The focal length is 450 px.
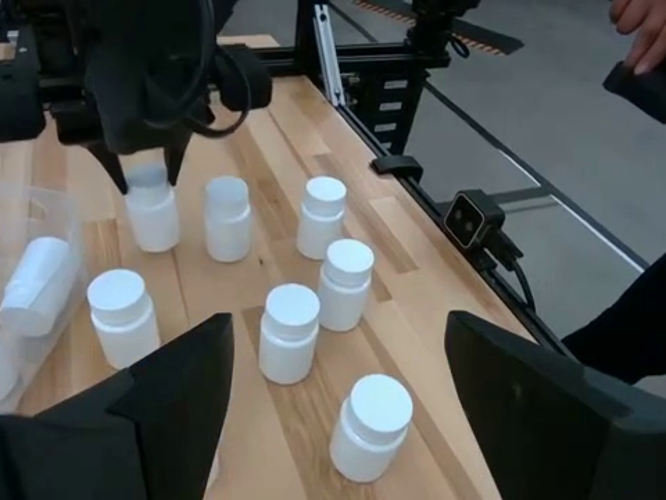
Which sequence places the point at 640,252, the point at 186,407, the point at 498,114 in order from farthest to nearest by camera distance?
the point at 498,114
the point at 640,252
the point at 186,407

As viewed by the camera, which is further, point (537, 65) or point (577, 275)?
point (537, 65)

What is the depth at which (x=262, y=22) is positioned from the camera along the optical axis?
309.8cm

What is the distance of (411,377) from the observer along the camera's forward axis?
0.350 m

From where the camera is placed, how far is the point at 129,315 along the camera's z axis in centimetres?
28.2

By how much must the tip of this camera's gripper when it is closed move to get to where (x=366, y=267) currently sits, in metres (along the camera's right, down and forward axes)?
(0.021, -0.007, 0.222)

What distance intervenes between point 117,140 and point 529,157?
99.78 inches

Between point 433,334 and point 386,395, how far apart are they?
0.139 m

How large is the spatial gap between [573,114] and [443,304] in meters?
3.040

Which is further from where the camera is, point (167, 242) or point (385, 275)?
point (385, 275)

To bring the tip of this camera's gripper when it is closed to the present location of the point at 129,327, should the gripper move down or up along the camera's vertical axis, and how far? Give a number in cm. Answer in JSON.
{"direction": "down", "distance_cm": 3.1}

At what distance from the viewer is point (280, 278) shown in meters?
0.406

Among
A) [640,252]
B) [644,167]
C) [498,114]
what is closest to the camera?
[640,252]

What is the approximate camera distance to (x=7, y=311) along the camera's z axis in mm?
294

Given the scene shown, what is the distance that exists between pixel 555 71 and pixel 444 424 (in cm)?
383.3

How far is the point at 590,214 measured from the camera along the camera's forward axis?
2123mm

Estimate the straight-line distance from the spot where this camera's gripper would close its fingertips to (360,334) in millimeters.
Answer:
268

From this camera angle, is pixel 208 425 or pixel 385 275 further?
pixel 385 275

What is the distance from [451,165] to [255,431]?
2169 millimetres

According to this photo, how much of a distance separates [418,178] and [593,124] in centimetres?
281.9

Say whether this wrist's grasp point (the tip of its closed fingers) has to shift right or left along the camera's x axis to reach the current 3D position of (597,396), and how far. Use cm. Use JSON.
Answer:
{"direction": "right", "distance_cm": 3.5}

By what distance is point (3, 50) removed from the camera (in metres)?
0.654

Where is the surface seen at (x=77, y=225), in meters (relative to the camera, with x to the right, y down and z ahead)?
(-0.189, -0.018, 0.319)

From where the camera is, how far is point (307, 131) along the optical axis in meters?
0.613

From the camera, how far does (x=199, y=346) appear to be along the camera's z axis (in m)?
0.083

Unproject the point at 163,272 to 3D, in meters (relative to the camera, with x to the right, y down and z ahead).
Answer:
(-0.151, 0.020, 0.389)

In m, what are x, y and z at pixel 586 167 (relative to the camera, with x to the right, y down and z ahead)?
(1.334, -0.436, 2.454)
